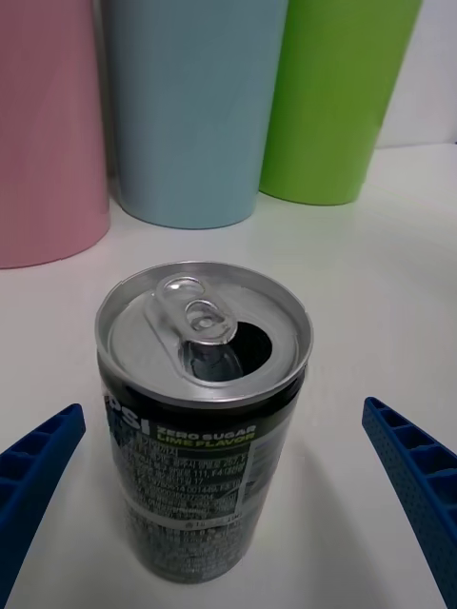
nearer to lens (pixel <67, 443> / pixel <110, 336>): pixel <110, 336>
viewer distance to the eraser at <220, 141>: eraser not found
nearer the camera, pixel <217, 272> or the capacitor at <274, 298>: not visible
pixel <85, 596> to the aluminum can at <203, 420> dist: 104 millimetres
